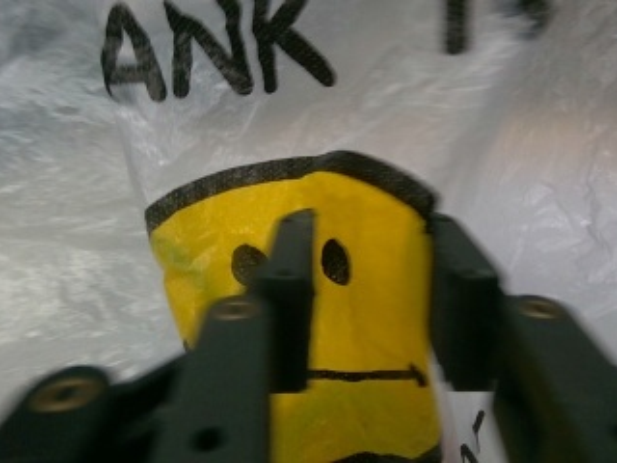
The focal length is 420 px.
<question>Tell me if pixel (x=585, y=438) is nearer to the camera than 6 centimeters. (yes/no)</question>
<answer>Yes.</answer>
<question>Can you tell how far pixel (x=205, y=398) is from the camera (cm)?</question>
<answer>Close to 5.2 centimeters.</answer>
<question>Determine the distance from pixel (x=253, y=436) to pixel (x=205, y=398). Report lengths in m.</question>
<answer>I'd say 0.009 meters.</answer>
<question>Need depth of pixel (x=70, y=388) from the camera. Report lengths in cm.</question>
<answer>Looks like 5.4 centimeters.</answer>
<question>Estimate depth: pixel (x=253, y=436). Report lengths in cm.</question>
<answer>Looks like 4.7 centimeters.</answer>
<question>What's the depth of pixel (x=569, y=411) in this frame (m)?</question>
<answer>0.046 meters from the camera.</answer>
